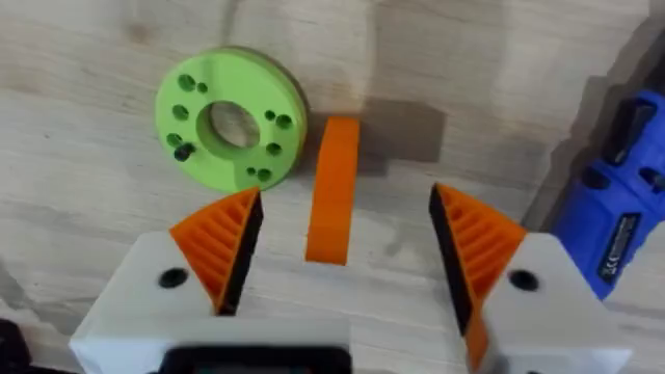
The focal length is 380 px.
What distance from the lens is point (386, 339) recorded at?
13.10 inches

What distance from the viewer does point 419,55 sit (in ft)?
0.70

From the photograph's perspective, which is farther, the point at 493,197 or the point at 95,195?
the point at 95,195

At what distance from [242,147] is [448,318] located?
21.5 cm

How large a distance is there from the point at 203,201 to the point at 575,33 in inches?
9.90

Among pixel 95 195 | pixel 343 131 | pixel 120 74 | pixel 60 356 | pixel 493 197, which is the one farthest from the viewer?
pixel 60 356

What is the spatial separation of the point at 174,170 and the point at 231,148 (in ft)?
0.17

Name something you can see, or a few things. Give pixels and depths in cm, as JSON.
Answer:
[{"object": "green disc", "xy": [231, 117], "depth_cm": 23.8}]

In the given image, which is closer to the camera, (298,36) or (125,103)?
(298,36)

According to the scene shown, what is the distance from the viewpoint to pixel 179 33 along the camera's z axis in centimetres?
21.7

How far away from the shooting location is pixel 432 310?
310 millimetres

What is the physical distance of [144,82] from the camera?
23.3 cm

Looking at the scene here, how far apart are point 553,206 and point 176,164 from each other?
256 mm

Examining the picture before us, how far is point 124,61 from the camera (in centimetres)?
22.7

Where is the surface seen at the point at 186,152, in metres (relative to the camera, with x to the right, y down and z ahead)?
(-0.088, -0.017, 0.223)

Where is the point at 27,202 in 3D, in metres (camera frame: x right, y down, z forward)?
(-0.233, 0.016, 0.287)

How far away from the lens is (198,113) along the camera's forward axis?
21.9 centimetres

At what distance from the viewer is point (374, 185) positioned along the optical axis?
0.840 ft
